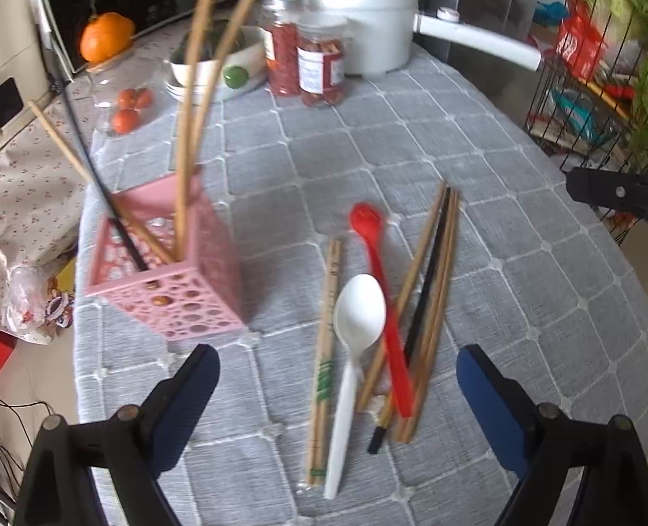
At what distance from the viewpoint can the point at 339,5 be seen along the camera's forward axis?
281 millimetres

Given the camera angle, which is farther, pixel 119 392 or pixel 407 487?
pixel 119 392

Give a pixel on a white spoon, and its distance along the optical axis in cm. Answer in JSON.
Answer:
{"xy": [355, 349], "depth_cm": 20.6}

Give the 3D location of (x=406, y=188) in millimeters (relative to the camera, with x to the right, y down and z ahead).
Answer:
(81, -73, 285)

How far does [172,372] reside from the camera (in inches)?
8.01

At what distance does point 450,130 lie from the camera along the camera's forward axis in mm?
331

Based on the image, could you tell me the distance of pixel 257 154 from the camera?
0.314 metres

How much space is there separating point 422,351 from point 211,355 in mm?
152

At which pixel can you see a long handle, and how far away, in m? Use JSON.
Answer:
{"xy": [482, 40], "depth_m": 0.315}

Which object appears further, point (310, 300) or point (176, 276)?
point (310, 300)

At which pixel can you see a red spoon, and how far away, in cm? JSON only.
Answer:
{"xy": [393, 339], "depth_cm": 20.2}

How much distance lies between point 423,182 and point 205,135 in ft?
0.868

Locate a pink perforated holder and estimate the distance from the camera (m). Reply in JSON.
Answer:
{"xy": [172, 270], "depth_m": 0.133}

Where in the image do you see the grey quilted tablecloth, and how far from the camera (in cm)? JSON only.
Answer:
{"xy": [524, 275], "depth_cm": 23.0}

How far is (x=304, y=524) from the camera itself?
0.145 m

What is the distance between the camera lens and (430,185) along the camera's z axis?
286mm

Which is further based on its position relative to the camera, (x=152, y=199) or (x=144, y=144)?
(x=144, y=144)

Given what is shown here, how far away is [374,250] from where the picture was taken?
0.246 m

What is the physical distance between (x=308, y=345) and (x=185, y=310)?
9.0cm

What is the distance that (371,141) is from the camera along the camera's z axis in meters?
0.321

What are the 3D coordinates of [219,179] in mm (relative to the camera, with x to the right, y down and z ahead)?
(-109, -87, 297)

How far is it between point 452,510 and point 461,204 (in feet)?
0.874
